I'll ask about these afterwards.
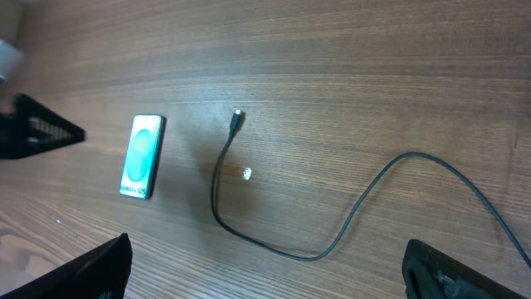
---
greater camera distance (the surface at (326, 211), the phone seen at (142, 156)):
The phone seen at (142, 156)
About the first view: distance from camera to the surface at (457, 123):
30.6cm
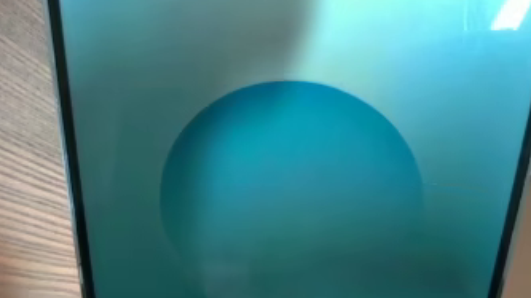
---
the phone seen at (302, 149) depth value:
7.6cm
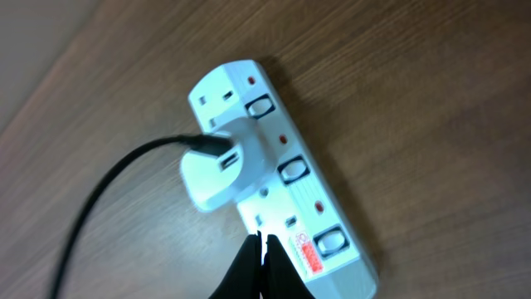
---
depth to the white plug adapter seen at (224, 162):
17.1cm
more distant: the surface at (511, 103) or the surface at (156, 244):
The surface at (156, 244)
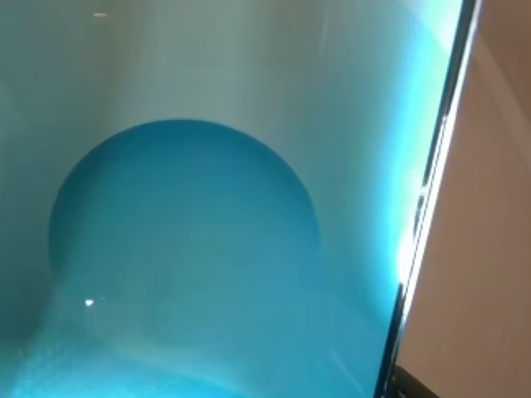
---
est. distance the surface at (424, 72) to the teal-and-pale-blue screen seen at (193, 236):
3.8cm
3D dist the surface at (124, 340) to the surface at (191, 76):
4.3cm
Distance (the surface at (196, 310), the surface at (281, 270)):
1.5cm
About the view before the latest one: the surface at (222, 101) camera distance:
21.5cm
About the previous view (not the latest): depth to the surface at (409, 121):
17.8cm
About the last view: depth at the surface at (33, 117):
6.8cm
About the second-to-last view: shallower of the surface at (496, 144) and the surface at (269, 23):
The surface at (496, 144)
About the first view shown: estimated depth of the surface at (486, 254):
27.6cm
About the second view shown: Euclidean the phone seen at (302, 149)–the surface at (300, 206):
0.9cm
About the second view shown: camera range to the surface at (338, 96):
7.3cm
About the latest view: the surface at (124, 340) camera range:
8.2cm
